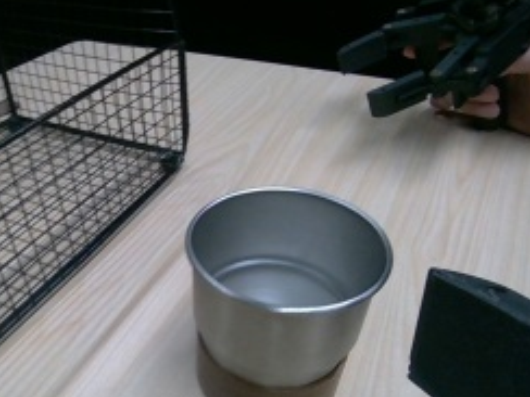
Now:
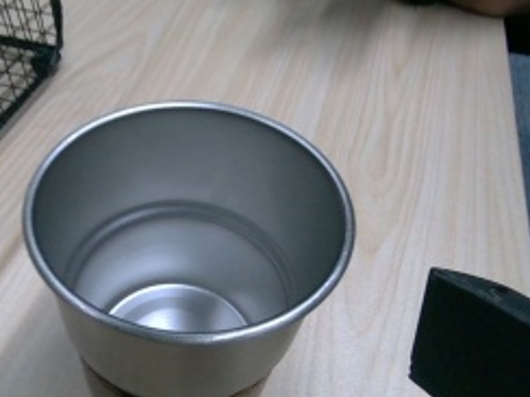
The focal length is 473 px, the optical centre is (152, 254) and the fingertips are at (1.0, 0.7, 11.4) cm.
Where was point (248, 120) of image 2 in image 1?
[326, 201]
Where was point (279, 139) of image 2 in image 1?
[346, 213]
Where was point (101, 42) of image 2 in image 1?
[214, 150]
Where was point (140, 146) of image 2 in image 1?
[252, 214]
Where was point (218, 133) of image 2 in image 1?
[305, 210]
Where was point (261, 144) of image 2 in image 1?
[334, 217]
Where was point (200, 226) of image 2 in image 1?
[291, 275]
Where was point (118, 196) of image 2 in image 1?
[235, 248]
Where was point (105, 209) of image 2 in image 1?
[226, 256]
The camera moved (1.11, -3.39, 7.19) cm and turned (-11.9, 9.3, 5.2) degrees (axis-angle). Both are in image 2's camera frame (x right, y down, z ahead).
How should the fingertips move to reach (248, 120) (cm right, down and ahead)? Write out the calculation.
In image 1: (326, 201)
Lens distortion: small
Corrected for the turn = (326, 201) rotated by (11.9, -9.3, -5.2) degrees = (239, 90)
Disparity in y = 90 - 120 = -30 px
Pixels from centre = 90 - 254 = -164 px
Depth = (focal length * move down - pixels from centre * move ahead) / disparity = (473 * (-3.39) - (-164) * 7.19) / (-30) = (-1603.47 - (-1179.16)) / (-30) = -424.31 / (-30) = 14.1 cm
Right of the camera = (x - centre x) * depth / focal length = (248 - 152) * 14.1 / 473 = 2.9 cm
Down from the camera = (y - centre y) * depth / focal length = (120 - 254) * 14.1 / 473 = -4.0 cm
Offset = (right, down, depth) - fingertips = (2.9, -4.0, 14.1) - (1.0, 0.7, 11.4) = (1.9, -4.7, 2.7) cm
Between the fingers? no
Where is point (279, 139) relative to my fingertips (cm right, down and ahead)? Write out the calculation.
In image 1: (346, 213)
Lens distortion: small
Corrected for the turn = (346, 213) rotated by (11.9, -9.3, -5.2) degrees = (259, 101)
Disparity in y = 101 - 139 = -38 px
Pixels from centre = 101 - 254 = -153 px
Depth = (focal length * move down - pixels from centre * move ahead) / disparity = (473 * (-3.39) - (-153) * 7.19) / (-38) = (-1603.47 - (-1100.07)) / (-38) = -503.4 / (-38) = 13.2 cm
Right of the camera = (x - centre x) * depth / focal length = (279 - 152) * 13.2 / 473 = 3.5 cm
Down from the camera = (y - centre y) * depth / focal length = (139 - 254) * 13.2 / 473 = -3.2 cm
Offset = (right, down, depth) - fingertips = (3.5, -3.2, 13.2) - (1.0, 0.7, 11.4) = (2.5, -3.9, 1.8) cm
Between the fingers? no
